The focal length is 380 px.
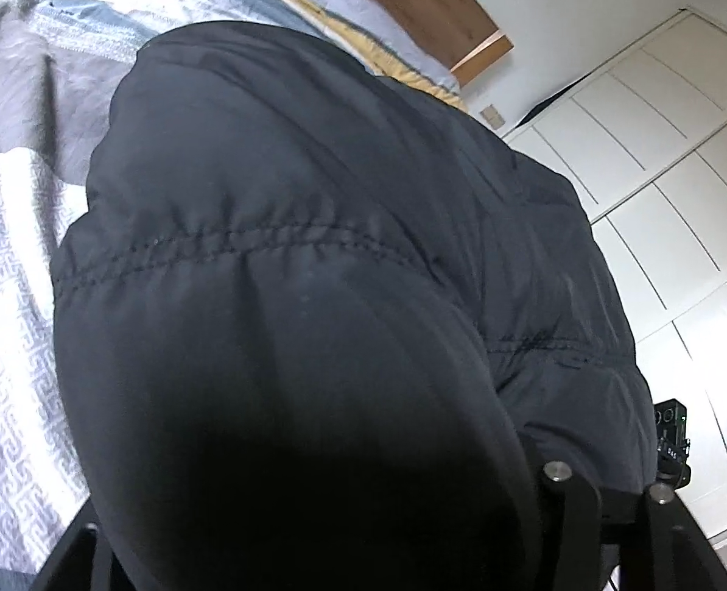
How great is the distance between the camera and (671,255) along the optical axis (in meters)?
1.16

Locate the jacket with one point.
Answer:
[297, 317]

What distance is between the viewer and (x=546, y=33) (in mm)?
1396

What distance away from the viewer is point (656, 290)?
117.4cm

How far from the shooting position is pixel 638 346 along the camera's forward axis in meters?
1.18

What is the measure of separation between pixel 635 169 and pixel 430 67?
1.05 meters

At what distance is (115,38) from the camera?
22.4cm

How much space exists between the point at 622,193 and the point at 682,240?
1.215 ft

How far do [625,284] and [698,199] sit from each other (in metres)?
0.55

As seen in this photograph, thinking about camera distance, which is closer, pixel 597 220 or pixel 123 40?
pixel 123 40

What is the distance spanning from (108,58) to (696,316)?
1.72m

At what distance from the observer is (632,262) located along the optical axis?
1.28m

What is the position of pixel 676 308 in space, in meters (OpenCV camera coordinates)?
(1.222, 0.044, 1.093)

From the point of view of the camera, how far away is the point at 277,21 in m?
0.60

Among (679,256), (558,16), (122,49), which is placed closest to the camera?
(122,49)

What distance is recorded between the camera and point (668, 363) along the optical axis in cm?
106.7

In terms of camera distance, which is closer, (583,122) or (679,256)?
(679,256)

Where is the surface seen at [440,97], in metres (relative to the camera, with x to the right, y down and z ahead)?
(0.274, -0.730, 1.223)
